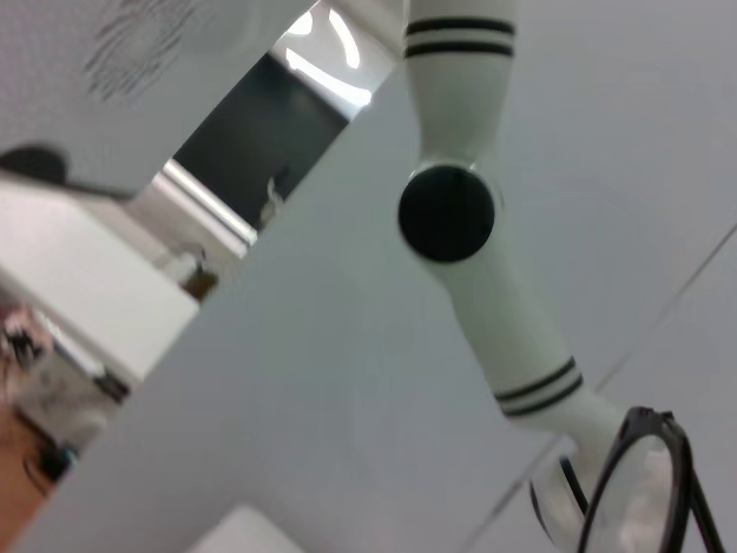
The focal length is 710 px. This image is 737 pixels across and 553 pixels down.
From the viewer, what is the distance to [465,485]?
0.783 m

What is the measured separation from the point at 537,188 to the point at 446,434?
28.6 cm

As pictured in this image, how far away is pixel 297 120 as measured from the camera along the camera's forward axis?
4061 mm

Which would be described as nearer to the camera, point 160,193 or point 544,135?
point 544,135

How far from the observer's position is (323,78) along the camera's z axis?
3.968 meters

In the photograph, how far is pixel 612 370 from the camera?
755 mm

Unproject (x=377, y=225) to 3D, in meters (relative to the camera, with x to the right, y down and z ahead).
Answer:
(0.010, -0.055, 0.772)

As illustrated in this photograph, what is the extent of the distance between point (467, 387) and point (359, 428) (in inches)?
5.09

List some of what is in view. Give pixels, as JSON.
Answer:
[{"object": "white arm segment", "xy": [465, 232]}, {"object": "black glasses", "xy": [636, 498]}]

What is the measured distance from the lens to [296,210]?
0.788m

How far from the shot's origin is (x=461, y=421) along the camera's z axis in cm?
78.3

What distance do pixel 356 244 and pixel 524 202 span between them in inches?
7.31

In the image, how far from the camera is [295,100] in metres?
4.062

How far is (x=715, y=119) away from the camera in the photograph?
734mm

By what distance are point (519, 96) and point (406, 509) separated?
46.5cm

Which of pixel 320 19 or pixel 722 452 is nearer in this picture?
pixel 722 452

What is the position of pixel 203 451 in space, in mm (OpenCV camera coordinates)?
(-186, 197, 809)

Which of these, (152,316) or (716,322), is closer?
(716,322)
